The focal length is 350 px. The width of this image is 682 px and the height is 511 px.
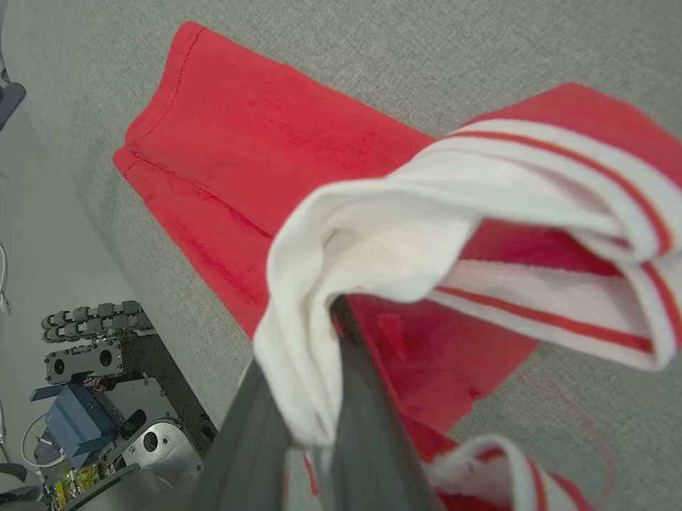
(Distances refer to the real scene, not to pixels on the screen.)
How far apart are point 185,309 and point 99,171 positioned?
0.137 m

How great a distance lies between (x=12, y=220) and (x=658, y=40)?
1036 millimetres

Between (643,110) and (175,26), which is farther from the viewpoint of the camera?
(175,26)

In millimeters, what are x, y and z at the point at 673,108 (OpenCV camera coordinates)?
(140, -62, 156)

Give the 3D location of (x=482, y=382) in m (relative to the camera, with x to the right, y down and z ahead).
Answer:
(0.061, 0.056, 0.161)

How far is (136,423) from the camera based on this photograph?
45.6 centimetres

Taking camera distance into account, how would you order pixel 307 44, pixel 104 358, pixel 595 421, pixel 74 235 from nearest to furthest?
1. pixel 595 421
2. pixel 307 44
3. pixel 104 358
4. pixel 74 235

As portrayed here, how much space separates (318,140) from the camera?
0.189m

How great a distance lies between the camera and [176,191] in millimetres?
217

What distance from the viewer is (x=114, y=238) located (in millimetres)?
253

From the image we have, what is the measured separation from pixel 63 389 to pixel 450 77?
23.88 inches

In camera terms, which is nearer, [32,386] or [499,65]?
[499,65]

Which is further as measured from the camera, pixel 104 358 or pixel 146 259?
pixel 104 358

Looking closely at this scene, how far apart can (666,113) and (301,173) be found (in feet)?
0.534

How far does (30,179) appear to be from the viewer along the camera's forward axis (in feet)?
2.282

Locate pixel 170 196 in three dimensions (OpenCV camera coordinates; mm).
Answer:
(-112, -39, 219)

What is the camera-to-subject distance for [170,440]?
0.431m

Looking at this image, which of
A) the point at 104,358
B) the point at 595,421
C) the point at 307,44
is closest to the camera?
the point at 595,421

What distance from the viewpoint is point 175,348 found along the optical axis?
0.231 m

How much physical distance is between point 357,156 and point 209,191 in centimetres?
9.3

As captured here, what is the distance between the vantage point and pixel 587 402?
0.152 m

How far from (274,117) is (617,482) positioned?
9.11 inches

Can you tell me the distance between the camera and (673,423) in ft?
0.475
